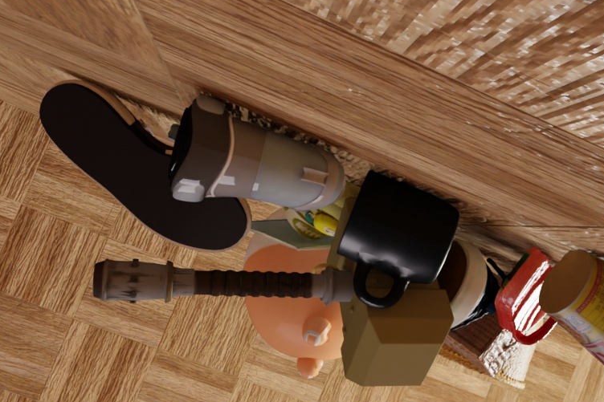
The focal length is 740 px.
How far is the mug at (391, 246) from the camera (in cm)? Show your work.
Edges: (416, 187), (367, 306)
True size across the line of sight: about 12.0 cm
Size in pixels = sqrt((416 - 367)^2 + (306 - 187)^2) = 129 px
Distance from the camera = focal length * true size / size in pixels = 740 * 12.0 / 129 = 68.8 cm
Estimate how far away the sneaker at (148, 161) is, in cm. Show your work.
Edges: (47, 91), (234, 245)
True size across the line of sight: about 30.6 cm
Size in pixels = sqrt((234 - 47)^2 + (245 - 91)^2) = 242 px
Distance from the camera = focal length * true size / size in pixels = 740 * 30.6 / 242 = 93.6 cm
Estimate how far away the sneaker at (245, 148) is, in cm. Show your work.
Edges: (170, 159), (344, 172)
True size across the line of sight: about 17.0 cm
Size in pixels = sqrt((344 - 170)^2 + (172 - 159)^2) = 174 px
Distance from the camera = focal length * true size / size in pixels = 740 * 17.0 / 174 = 72.3 cm
